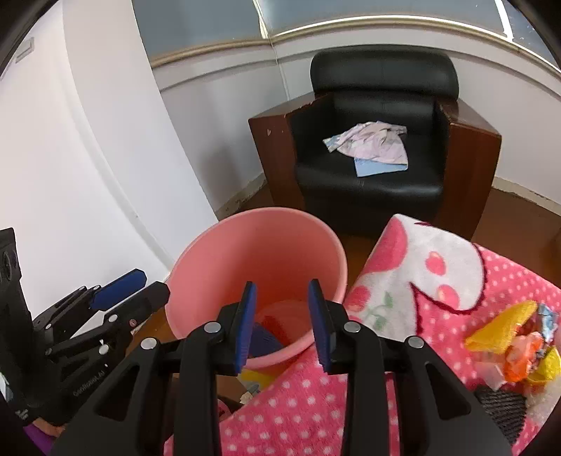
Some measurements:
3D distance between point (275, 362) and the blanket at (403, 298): 14.6 centimeters.
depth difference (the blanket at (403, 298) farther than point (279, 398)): 4.5 centimeters.
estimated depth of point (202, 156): 104.0 centimeters.
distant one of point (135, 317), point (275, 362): Point (275, 362).
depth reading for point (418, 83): 69.5 centimeters.
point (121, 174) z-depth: 56.2 centimeters.
